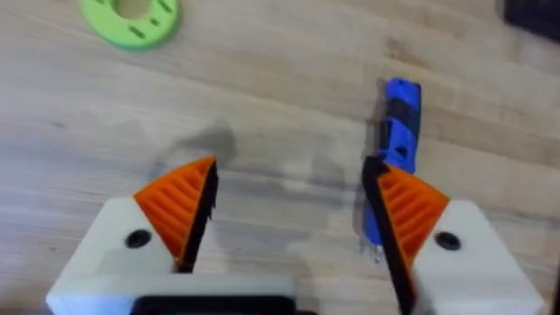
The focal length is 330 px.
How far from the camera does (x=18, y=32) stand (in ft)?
1.040

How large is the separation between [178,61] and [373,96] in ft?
0.773

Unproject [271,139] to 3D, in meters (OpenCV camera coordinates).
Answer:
(-0.010, -0.021, 0.381)

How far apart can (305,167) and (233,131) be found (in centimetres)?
9.5

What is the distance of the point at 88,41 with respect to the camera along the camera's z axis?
33.2 cm

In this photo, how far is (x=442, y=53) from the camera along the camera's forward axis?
439mm

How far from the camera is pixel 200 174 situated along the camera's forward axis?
18.5 centimetres

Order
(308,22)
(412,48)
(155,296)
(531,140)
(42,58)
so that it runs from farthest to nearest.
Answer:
(531,140) → (412,48) → (308,22) → (42,58) → (155,296)

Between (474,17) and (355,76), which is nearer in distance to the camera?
(355,76)

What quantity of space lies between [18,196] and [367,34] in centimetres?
41.8

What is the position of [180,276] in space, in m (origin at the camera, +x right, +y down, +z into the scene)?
(-0.036, 0.043, 0.119)

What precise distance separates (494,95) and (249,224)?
389 mm

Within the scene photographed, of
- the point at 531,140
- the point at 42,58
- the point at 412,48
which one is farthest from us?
the point at 531,140

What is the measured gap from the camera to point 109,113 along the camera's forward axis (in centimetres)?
33.7

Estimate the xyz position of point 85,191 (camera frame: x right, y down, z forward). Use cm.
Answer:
(-19.4, 3.4, 33.3)

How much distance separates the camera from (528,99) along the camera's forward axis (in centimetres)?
48.0

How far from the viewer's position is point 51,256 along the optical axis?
32.6cm

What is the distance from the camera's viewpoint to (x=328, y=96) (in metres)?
0.398

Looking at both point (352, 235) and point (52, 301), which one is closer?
point (52, 301)

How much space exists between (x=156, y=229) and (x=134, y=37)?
24.5 centimetres

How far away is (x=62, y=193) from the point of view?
32.7 centimetres

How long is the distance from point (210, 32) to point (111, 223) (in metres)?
0.268

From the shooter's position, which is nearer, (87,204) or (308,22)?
(87,204)
